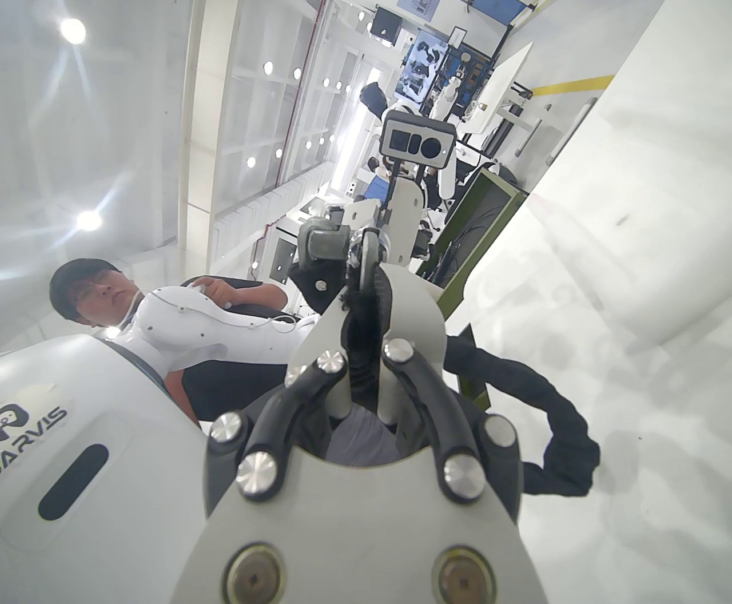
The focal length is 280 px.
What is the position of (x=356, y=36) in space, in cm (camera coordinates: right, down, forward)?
(-15.5, -505.8, 519.0)

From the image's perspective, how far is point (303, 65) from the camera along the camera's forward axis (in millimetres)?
4960

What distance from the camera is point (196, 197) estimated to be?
148.13 inches

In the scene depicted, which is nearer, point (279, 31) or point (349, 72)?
point (279, 31)

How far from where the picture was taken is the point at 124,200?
3.16 metres

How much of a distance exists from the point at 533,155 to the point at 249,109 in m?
4.25

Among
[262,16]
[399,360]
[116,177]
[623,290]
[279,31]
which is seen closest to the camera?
[399,360]

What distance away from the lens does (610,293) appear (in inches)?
9.14

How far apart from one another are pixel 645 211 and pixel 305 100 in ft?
21.14

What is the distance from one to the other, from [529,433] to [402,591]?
0.31 meters

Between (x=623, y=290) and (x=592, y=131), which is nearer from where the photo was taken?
(x=623, y=290)

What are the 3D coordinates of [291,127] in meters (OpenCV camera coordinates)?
(-1.459, -3.275, 5.387)

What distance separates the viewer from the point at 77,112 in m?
2.32

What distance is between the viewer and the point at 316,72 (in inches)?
207.48

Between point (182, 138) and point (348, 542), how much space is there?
4451 millimetres

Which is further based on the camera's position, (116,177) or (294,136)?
(294,136)

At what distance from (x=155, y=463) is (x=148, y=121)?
4146mm

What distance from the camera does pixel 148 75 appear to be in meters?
2.74

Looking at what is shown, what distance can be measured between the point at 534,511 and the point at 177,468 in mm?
357

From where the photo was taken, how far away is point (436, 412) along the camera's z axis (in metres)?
0.07

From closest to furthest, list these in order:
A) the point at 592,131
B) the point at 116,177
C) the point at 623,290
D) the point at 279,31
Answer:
the point at 623,290 < the point at 592,131 < the point at 116,177 < the point at 279,31

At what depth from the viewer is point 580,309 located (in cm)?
28.6

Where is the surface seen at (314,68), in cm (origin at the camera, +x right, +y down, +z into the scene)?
(-96.3, -429.1, 508.7)
